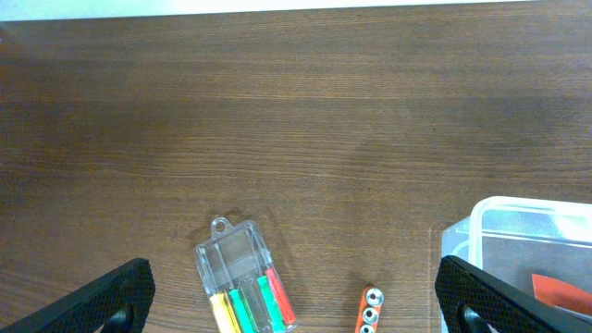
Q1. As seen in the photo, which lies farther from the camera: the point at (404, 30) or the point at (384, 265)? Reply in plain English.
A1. Seen from the camera, of the point at (404, 30) and the point at (384, 265) the further one is the point at (404, 30).

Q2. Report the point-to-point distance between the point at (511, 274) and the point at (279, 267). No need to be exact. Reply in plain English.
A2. The Euclidean distance from the point at (511, 274) to the point at (279, 267) measures 228 millimetres.

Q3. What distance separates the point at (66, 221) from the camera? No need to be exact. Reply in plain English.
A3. The range from the camera to the point at (66, 221) is 354 millimetres.

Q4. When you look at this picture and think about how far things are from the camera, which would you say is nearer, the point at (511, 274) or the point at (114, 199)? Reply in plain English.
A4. Looking at the point at (511, 274) and the point at (114, 199), what sits nearer the lens is the point at (511, 274).

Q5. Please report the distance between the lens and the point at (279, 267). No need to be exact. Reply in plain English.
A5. From the viewpoint of this photo, the point at (279, 267) is 313 millimetres away.

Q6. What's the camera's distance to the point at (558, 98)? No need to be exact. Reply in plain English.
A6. The point at (558, 98) has a depth from the camera of 345 millimetres.

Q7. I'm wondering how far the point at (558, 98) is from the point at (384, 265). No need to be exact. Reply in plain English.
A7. The vector from the point at (384, 265) to the point at (558, 98) has a length of 283 millimetres.

